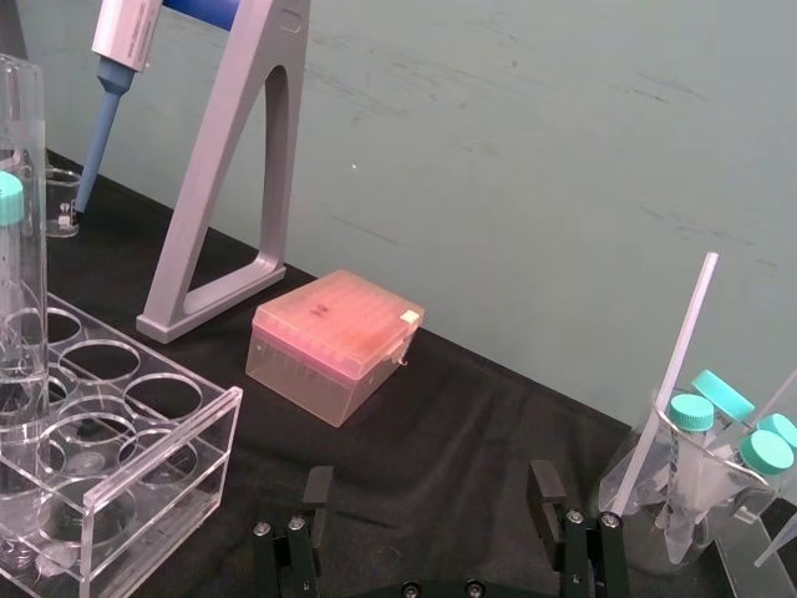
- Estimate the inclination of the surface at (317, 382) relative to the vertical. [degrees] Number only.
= 3
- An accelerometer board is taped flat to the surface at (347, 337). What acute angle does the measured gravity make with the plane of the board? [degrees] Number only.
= 89
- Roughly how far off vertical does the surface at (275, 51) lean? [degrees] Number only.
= 0
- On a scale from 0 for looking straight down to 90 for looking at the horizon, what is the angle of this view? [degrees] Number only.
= 65
